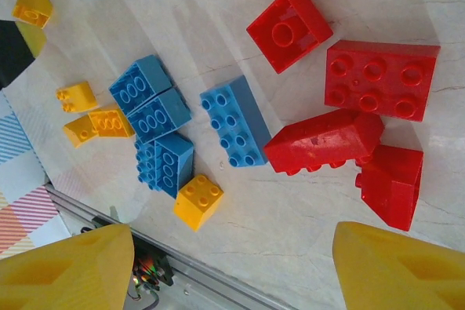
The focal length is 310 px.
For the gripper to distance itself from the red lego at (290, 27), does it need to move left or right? left
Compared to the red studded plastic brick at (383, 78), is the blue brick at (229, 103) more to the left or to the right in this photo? left
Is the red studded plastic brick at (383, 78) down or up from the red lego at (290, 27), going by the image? down
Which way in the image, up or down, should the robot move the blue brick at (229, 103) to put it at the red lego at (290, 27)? up
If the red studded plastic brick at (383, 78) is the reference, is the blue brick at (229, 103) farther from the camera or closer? farther
